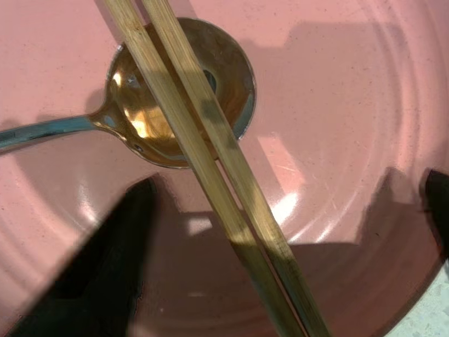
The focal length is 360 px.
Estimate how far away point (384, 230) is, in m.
0.132
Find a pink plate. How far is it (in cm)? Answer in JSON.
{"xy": [367, 65], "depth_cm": 13.7}
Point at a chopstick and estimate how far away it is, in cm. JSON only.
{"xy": [181, 91], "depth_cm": 10.7}
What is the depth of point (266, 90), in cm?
13.4
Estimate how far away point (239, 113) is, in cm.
11.9
